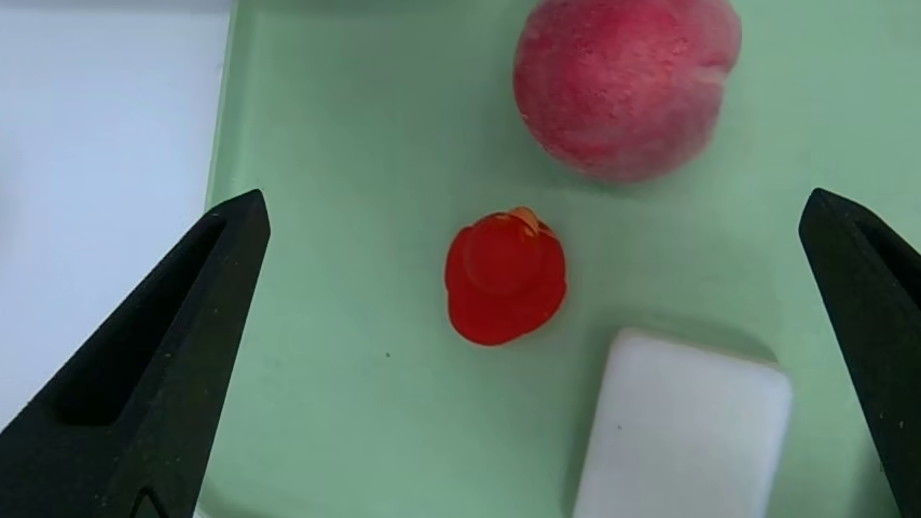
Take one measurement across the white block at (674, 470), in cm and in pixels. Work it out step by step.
True span ≈ 6.0 cm
Opposite edges: (587, 449), (770, 495)
Span in pixels = √((770 − 587)² + (495 − 449)²) = 189 px
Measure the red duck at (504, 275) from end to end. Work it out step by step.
True span ≈ 4.7 cm
Opposite edges: (449, 304), (561, 247)
Span in pixels = √((561 − 449)² + (304 − 247)²) = 126 px
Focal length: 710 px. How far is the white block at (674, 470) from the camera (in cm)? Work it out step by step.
Distance = focal length × true span / span in pixels = 710 × 6.0 / 189 = 22.5 cm
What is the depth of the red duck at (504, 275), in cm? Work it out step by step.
Distance = focal length × true span / span in pixels = 710 × 4.7 / 126 = 26.5 cm
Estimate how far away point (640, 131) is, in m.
0.203
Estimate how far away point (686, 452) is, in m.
0.231
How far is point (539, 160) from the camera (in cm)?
28.0
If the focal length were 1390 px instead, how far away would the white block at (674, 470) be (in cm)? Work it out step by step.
Distance = focal length × true span / span in pixels = 1390 × 6.0 / 189 = 44.1 cm
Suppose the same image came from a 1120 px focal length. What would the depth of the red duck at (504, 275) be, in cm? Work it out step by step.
Distance = focal length × true span / span in pixels = 1120 × 4.7 / 126 = 41.8 cm
